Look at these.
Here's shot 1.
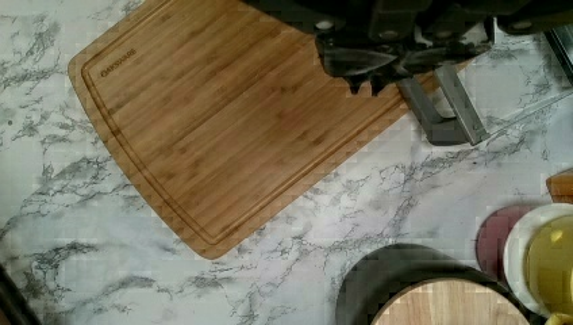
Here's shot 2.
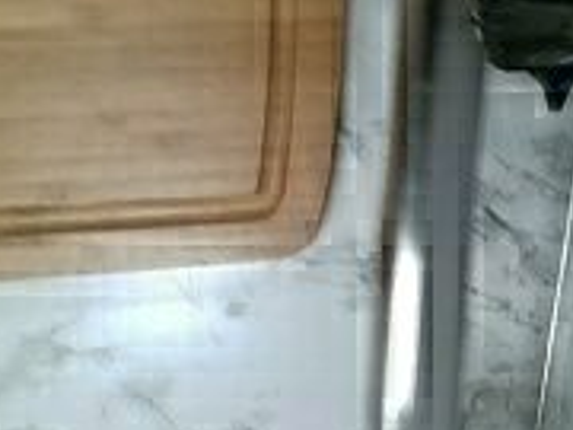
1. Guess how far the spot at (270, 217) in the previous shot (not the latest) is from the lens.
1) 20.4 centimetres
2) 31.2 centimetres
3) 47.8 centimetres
3)
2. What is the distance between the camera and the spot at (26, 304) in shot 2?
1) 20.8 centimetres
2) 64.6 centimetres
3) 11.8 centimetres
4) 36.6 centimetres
4)
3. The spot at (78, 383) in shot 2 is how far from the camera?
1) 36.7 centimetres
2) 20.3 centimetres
1)
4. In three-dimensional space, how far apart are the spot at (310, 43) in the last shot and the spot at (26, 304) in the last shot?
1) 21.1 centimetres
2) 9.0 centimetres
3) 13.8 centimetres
3)
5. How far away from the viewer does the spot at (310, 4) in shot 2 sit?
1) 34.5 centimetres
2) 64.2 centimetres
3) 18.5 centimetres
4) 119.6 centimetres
1)
